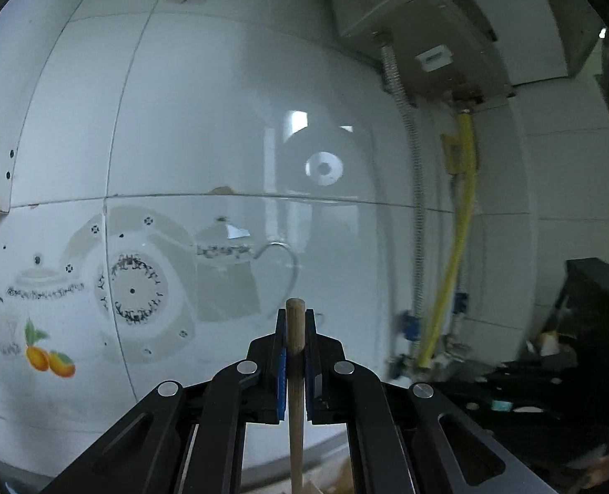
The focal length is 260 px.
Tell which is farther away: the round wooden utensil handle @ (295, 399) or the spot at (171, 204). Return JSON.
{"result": "spot at (171, 204)"}

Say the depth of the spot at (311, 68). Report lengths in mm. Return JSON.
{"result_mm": 289}

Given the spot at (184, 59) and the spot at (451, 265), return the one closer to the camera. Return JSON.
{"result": "spot at (184, 59)"}

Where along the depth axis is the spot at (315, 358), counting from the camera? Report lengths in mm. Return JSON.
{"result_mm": 83}

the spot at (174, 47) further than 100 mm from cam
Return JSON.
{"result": true}

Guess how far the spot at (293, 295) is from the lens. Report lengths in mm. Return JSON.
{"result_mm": 281}

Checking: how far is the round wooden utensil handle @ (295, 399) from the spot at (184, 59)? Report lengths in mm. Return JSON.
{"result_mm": 322}

